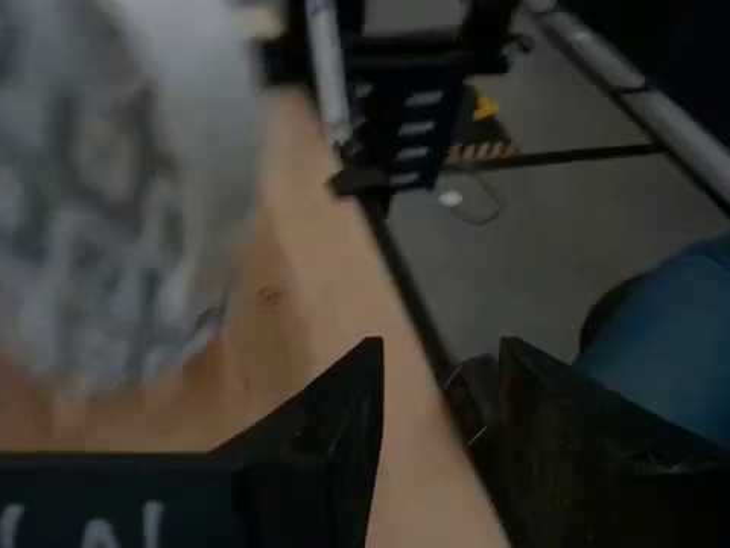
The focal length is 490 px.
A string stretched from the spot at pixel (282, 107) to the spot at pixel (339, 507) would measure 53 cm.
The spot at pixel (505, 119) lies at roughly 211 cm from the camera.
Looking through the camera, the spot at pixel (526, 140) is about 203 cm away.
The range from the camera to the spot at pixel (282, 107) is 54 cm.
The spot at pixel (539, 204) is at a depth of 178 cm.
